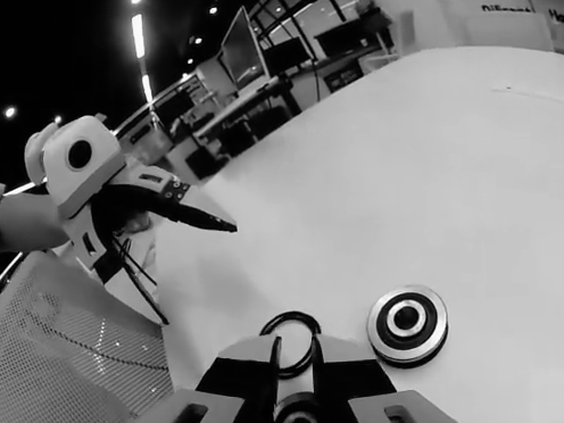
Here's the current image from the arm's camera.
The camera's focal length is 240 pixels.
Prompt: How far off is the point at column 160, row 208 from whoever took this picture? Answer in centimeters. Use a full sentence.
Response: From the viewpoint of this photo, the point at column 160, row 208 is 18.1 cm away.

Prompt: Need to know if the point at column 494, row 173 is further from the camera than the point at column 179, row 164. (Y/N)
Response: N

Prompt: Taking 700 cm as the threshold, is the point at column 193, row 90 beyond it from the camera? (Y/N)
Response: N

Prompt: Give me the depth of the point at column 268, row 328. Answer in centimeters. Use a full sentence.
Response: From the lens, the point at column 268, row 328 is about 15.5 cm away.

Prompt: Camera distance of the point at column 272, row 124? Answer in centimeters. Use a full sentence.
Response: In this image, the depth of the point at column 272, row 124 is roughly 236.5 cm.

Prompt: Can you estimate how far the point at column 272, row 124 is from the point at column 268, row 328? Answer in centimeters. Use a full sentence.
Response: The point at column 268, row 328 and the point at column 272, row 124 are 241.8 cm apart.

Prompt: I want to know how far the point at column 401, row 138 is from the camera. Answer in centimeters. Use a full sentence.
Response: The point at column 401, row 138 is at a depth of 26.5 cm.

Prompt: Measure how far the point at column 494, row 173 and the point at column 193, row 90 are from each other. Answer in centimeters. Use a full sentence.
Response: The Euclidean distance from the point at column 494, row 173 to the point at column 193, row 90 measures 468.0 cm.

